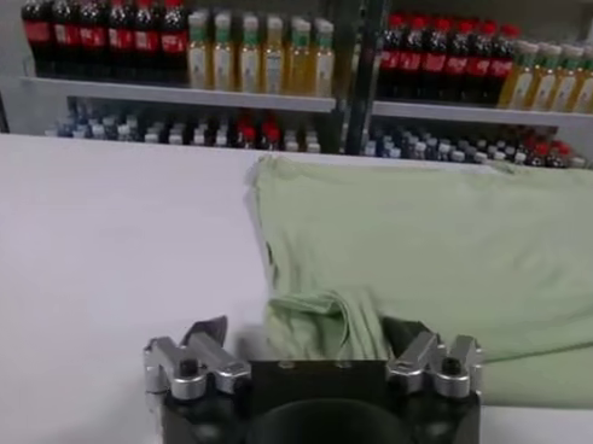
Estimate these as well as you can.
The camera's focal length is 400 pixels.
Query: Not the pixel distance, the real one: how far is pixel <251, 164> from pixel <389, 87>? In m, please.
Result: 0.89
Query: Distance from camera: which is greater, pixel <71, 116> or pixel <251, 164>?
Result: pixel <71, 116>
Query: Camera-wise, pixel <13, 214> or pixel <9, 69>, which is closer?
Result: pixel <13, 214>
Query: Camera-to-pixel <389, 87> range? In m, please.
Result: 1.22
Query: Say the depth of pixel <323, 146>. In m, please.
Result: 1.32
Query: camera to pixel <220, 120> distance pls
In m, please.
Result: 1.38
